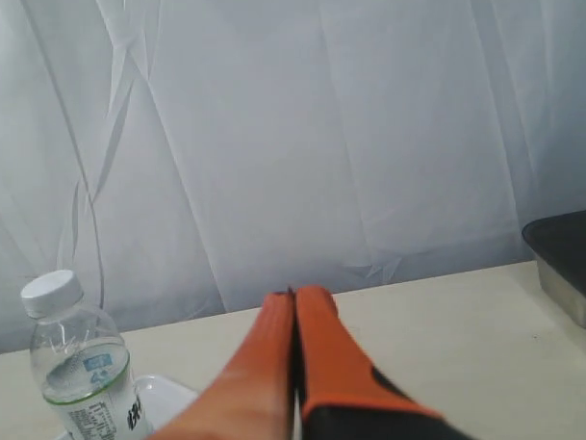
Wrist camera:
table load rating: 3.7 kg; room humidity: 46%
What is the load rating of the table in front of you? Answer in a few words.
3.7 kg
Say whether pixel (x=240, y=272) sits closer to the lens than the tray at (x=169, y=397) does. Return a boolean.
false
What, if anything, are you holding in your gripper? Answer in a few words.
Nothing that I can see
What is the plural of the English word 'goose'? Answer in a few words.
The plural is 'geese'
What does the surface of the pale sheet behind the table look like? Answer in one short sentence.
It is plain, with creases and folds in it.
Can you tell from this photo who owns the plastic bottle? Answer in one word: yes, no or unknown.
Unknown
